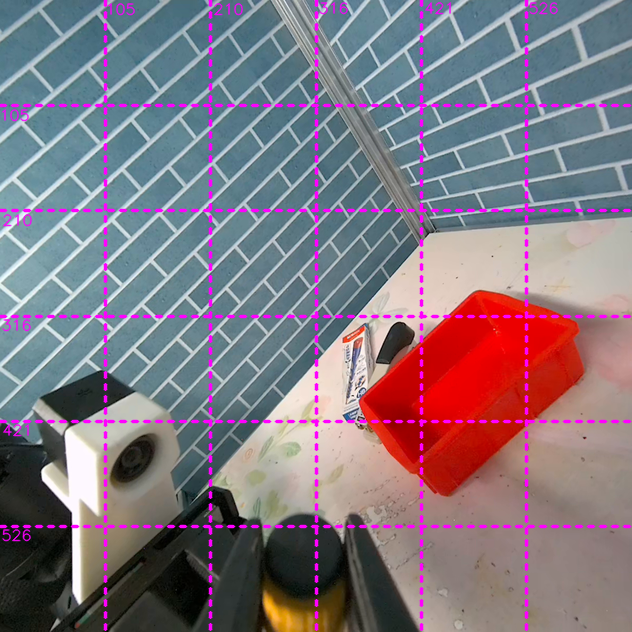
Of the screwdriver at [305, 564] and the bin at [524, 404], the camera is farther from the bin.
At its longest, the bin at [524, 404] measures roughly 19.9 cm.
